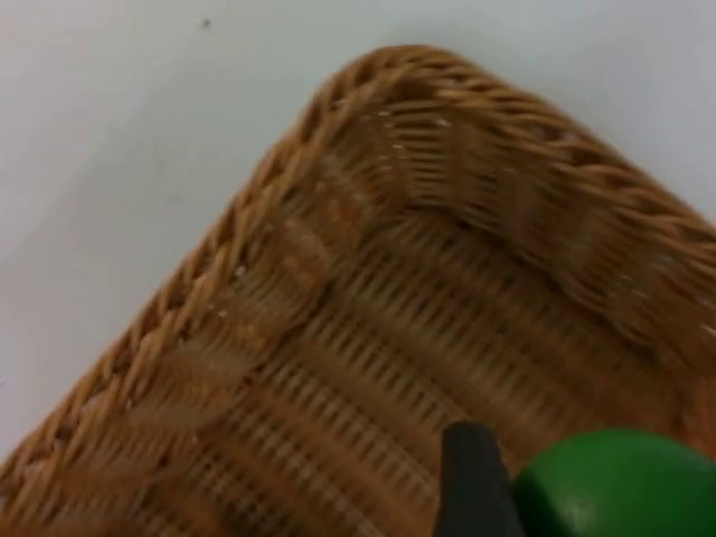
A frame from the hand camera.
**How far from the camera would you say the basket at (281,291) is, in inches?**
The camera is 9.4 inches from the basket at (281,291).

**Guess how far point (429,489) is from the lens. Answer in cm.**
I'd say 24.5 centimetres.

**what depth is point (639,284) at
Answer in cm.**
It's 22.9 centimetres away.

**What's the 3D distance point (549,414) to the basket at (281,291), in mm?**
Roughly 106 millimetres in a straight line.

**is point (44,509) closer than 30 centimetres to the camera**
Yes

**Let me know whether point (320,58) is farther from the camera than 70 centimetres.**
No

